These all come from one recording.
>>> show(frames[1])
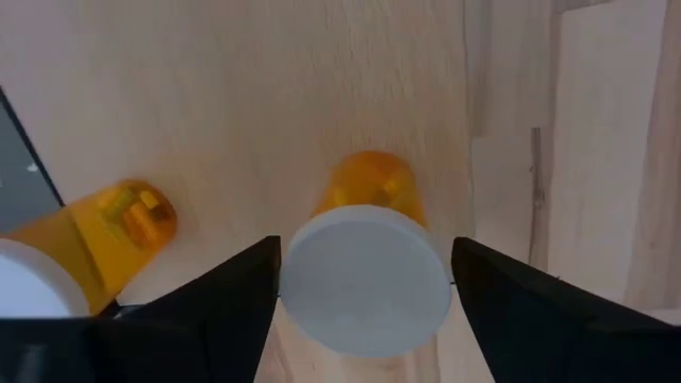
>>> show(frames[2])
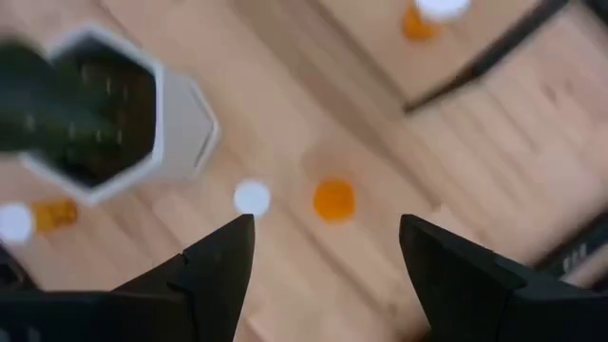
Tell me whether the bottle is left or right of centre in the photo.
Right.
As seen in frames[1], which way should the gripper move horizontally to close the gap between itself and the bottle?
Left.
